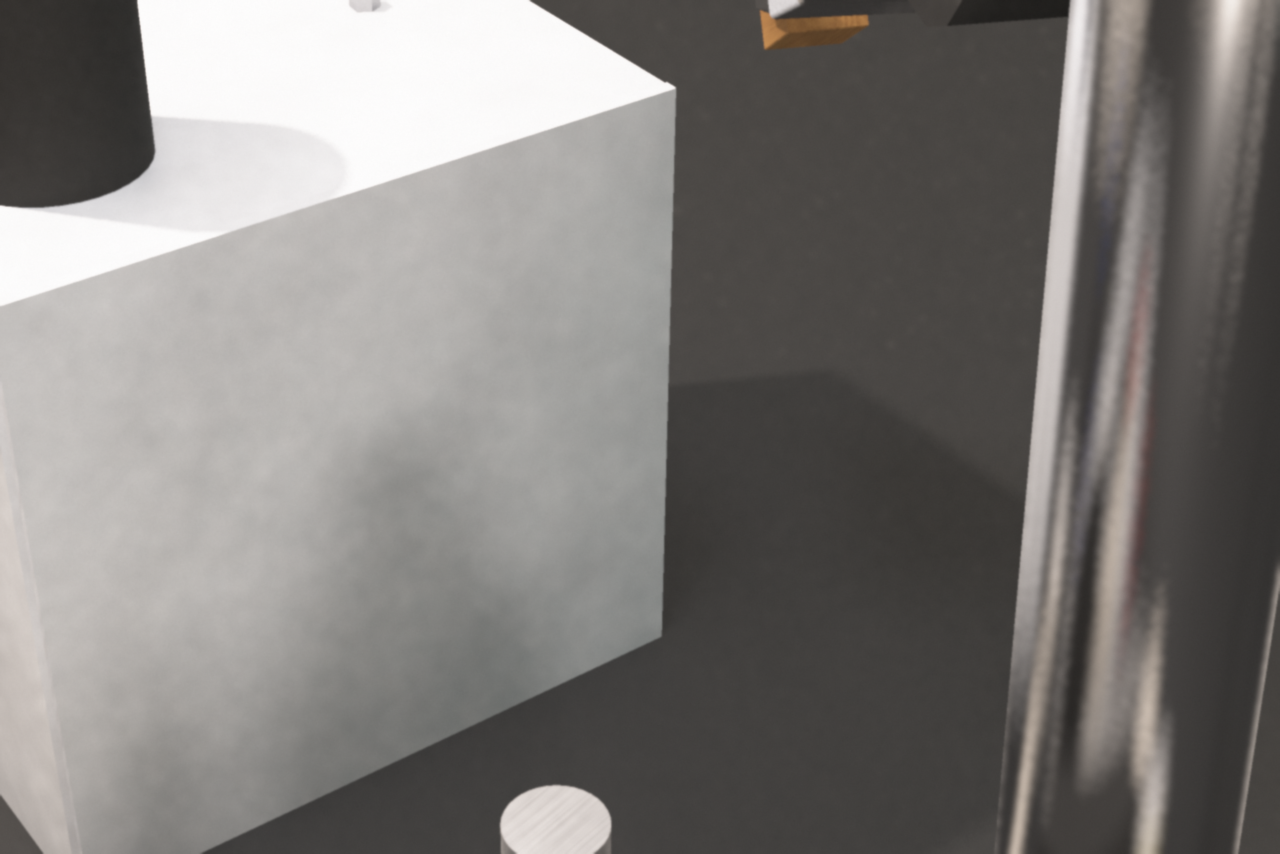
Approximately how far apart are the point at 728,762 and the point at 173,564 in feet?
0.968

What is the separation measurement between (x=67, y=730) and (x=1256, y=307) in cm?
55.1

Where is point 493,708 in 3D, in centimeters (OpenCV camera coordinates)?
(-7.1, 13.7, 111.8)

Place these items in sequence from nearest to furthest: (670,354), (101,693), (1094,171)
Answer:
(1094,171)
(101,693)
(670,354)

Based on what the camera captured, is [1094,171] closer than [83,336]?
Yes

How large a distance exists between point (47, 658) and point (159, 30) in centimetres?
29.3

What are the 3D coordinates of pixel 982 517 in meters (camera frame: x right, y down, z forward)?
(0.188, 0.050, 1.260)

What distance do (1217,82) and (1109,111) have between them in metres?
0.031

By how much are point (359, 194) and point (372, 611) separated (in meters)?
0.212

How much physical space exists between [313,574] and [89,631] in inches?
4.14

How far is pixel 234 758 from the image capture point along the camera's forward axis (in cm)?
102.6

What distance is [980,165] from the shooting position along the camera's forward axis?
159.6 centimetres

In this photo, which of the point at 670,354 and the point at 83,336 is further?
the point at 670,354

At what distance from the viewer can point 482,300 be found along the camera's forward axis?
0.986 metres

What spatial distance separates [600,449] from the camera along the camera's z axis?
107.7cm

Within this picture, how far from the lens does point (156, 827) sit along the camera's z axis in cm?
101.6

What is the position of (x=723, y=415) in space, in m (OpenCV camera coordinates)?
(0.049, -0.007, 1.337)

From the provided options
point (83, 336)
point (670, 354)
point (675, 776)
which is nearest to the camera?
point (83, 336)

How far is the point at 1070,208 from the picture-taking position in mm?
634

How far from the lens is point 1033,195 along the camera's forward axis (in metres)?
1.561

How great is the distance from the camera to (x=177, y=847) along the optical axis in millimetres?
1030

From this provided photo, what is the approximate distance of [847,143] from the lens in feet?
5.315
